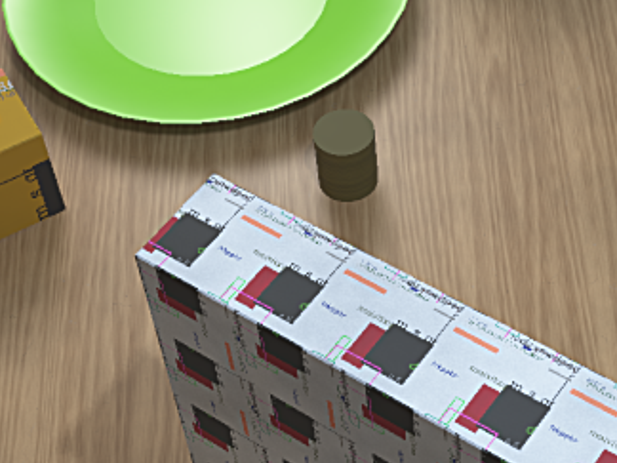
the cylinder near (345, 155) vs pixel (225, 271) closest ... pixel (225, 271)
range to pixel (172, 425) (cm) ... 86.0
distance camera to pixel (187, 239) (cm) ... 67.5
viewer distance to pixel (0, 124) (cm) ... 91.6
extra camera distance pixel (170, 183) compared to pixel (326, 328) (cm) ... 32.6
d(pixel (307, 77), the cylinder near (345, 155)) (cm) ... 9.3
